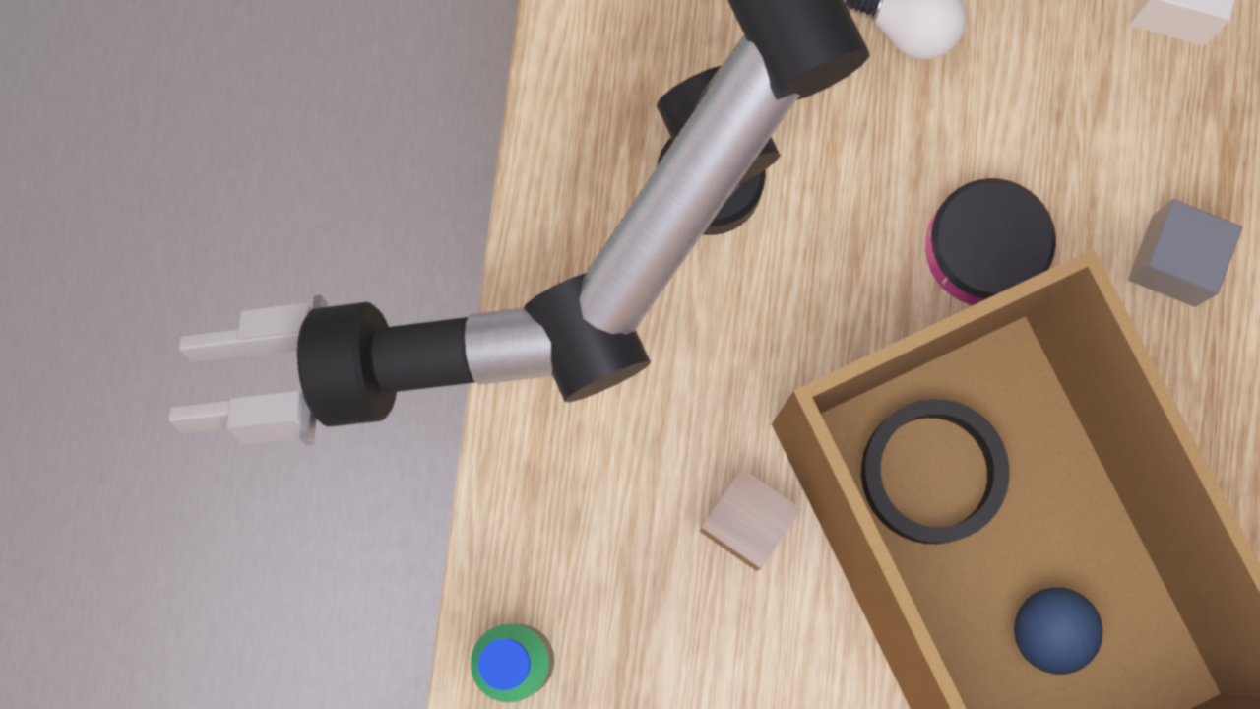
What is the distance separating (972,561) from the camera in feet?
3.828

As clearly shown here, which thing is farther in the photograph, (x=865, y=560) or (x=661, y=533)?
(x=661, y=533)

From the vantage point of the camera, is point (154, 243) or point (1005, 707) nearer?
point (1005, 707)

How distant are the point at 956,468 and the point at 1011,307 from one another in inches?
6.17

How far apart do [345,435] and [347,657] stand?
0.794ft

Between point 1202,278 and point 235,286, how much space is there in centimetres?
114.1

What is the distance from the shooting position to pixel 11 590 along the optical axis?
1.884 meters

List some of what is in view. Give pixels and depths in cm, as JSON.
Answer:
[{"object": "block", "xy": [750, 520], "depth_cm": 112.7}, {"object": "bottle", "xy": [512, 662], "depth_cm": 102.2}]

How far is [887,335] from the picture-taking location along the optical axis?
1195mm

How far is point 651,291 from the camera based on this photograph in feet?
3.305

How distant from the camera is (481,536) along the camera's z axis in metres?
1.173

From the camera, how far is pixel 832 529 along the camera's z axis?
1.126m

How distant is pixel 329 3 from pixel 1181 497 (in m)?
1.260

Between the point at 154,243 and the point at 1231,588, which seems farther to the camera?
the point at 154,243

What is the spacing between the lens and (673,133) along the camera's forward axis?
42.23 inches

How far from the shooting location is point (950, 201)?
1.174 m

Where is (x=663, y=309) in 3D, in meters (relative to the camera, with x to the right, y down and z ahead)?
(0.024, -0.031, 1.198)

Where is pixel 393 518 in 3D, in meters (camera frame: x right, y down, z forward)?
(-0.260, 0.180, 1.895)
